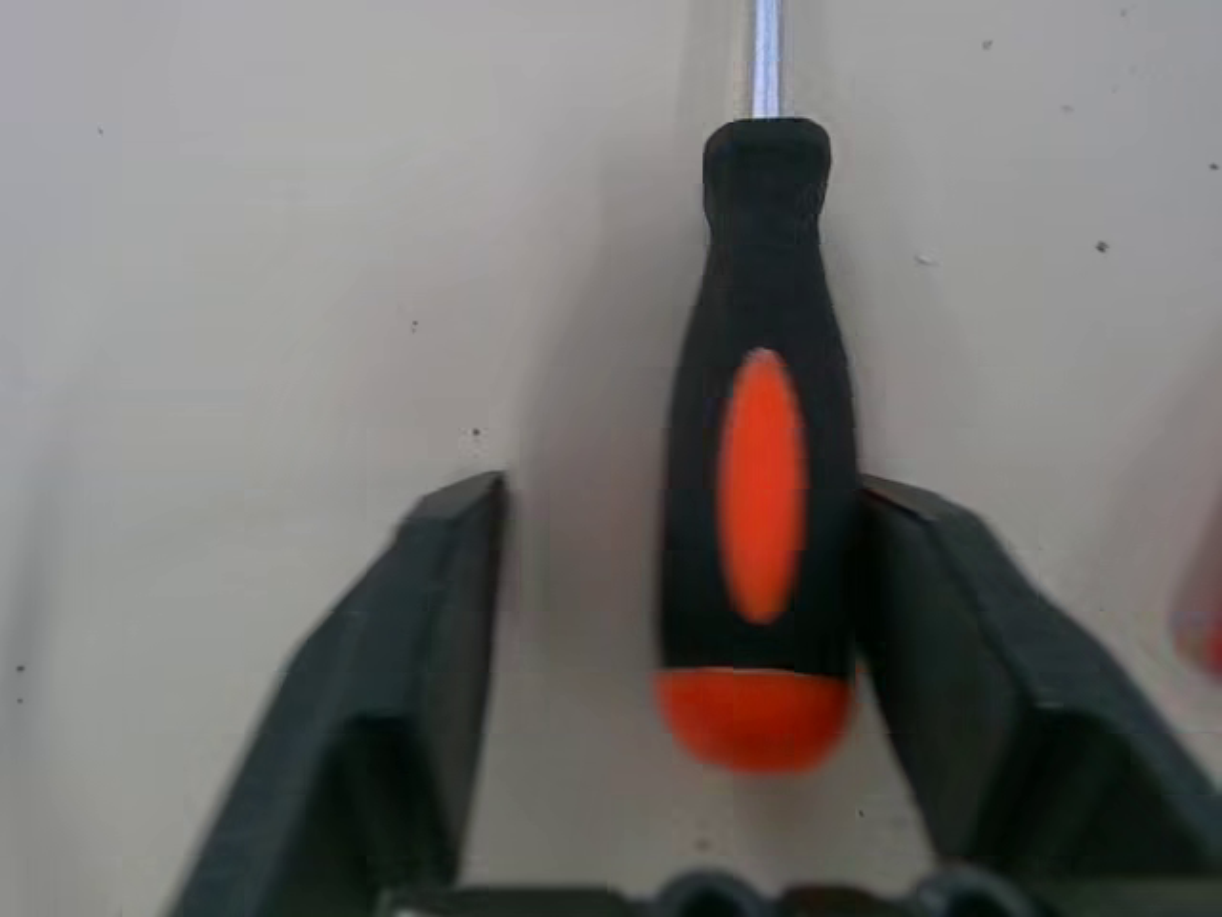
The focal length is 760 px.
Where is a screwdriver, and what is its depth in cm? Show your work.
Location: (758, 497)
Edges: (674, 383), (850, 388)
Size in the image = √((850 - 674)² + (388 - 383)²) = 176 px
Actual size ≈ 2.2 cm
Depth = focal length · actual size / size in the image = 760 · 2.2 / 176 = 9.5 cm
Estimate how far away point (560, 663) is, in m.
0.09
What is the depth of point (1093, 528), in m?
0.10
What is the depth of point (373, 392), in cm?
10.9
